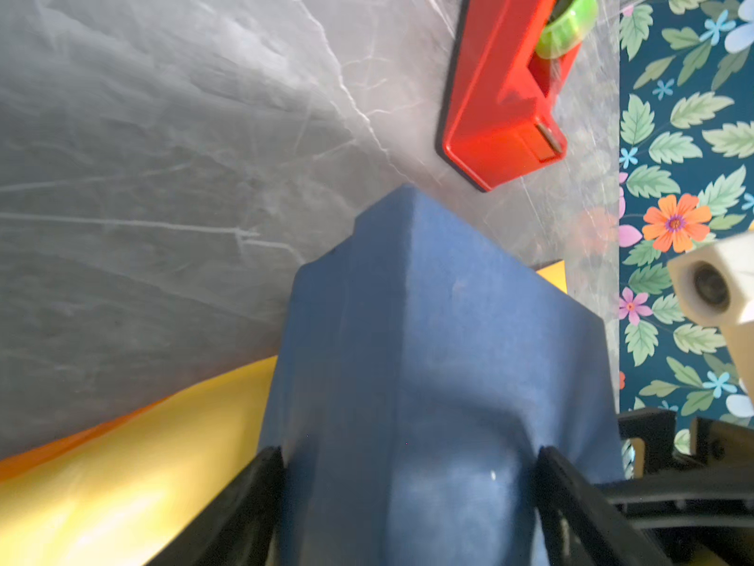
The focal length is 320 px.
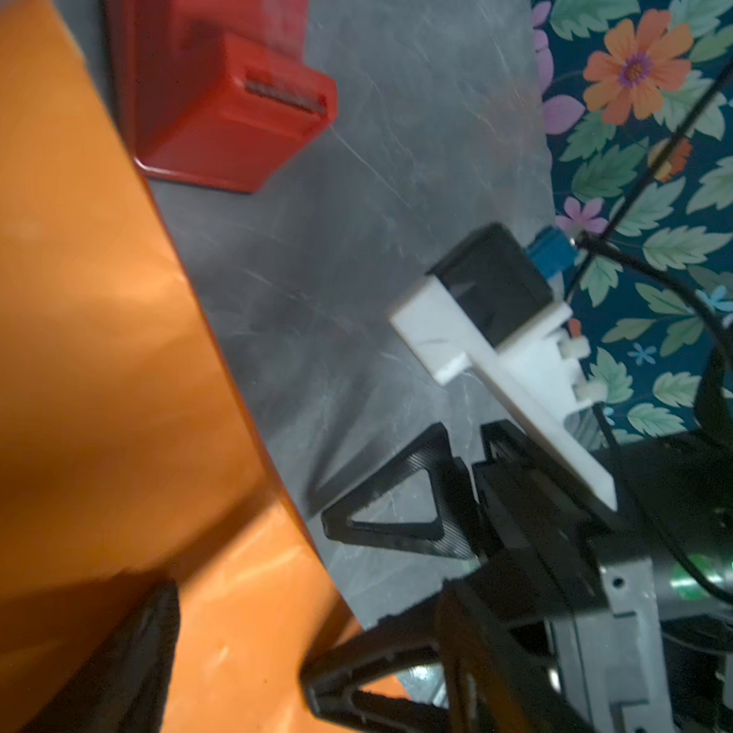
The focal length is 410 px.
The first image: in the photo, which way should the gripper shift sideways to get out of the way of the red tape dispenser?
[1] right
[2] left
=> 2
